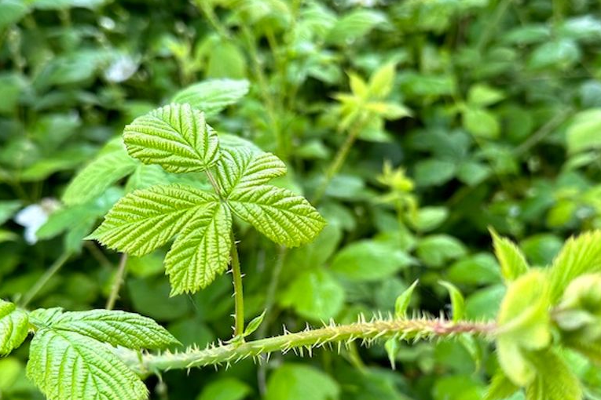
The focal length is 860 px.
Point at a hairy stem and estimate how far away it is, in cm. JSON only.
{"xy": [305, 342], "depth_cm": 32.7}
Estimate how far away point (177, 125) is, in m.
0.338
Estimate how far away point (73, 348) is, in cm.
33.3
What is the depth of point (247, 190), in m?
0.335
